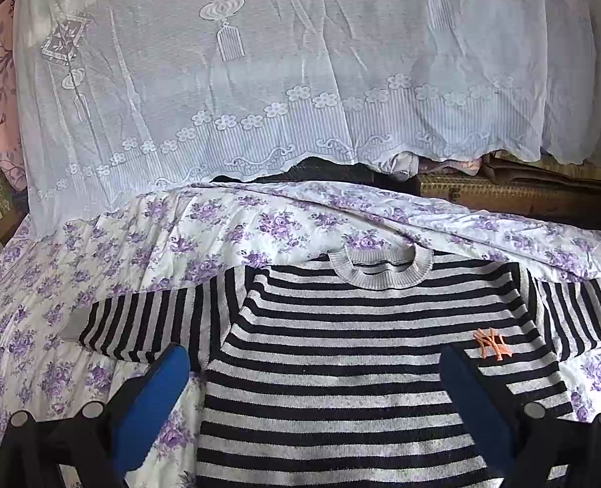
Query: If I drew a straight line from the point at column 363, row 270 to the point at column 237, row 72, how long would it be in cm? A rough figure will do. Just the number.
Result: 50
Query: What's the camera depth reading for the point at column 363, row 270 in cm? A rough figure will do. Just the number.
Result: 44
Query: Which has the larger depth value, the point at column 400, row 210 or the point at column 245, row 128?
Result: point at column 245, row 128
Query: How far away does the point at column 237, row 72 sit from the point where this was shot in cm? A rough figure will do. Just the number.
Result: 58
